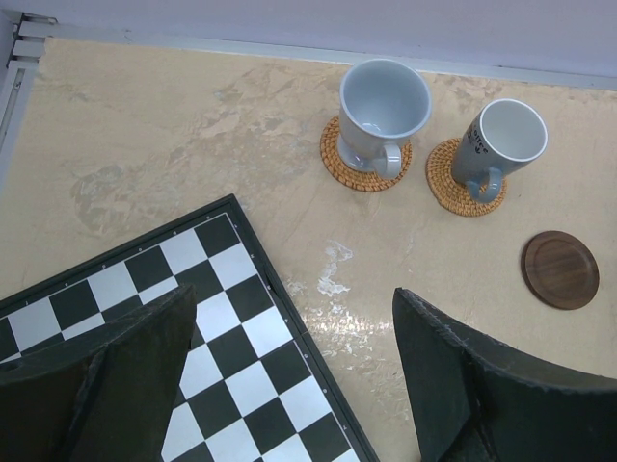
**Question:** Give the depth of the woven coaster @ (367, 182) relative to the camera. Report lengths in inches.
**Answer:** 16.7 in

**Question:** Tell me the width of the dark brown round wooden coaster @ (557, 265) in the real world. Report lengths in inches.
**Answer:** 3.6 in

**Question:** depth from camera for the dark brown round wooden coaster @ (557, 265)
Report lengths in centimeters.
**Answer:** 41.7 cm

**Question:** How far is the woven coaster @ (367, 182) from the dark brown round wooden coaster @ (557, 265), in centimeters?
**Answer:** 23.2 cm

